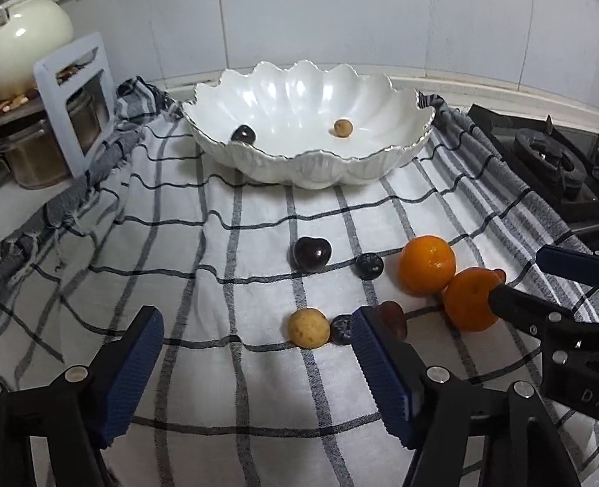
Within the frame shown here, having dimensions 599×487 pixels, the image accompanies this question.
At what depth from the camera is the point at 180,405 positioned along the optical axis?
0.569 feet

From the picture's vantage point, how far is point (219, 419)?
0.556 feet

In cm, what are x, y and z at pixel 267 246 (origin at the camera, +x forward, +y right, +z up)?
(26.8, -2.7, -0.3)

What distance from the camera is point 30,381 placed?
0.161 metres

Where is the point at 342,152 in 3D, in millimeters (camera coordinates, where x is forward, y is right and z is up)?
(362, 52, 105)

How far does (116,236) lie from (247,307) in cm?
15.1

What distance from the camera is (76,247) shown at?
25.2cm

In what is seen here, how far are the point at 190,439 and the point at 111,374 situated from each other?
12.5cm

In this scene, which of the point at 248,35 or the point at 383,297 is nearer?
the point at 383,297

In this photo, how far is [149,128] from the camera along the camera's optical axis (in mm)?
391

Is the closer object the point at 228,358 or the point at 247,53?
the point at 228,358

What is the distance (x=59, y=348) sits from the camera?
18.7 centimetres

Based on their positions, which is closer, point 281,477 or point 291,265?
point 281,477

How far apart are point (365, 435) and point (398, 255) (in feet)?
0.488

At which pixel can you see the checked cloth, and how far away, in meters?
(208,395), 0.180 meters

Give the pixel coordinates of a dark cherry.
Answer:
[243, 134]

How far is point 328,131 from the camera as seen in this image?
0.395 metres

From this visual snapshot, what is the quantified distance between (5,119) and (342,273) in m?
0.398

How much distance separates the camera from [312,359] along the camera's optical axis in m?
0.201

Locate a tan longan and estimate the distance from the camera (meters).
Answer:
[342,128], 0.375 meters
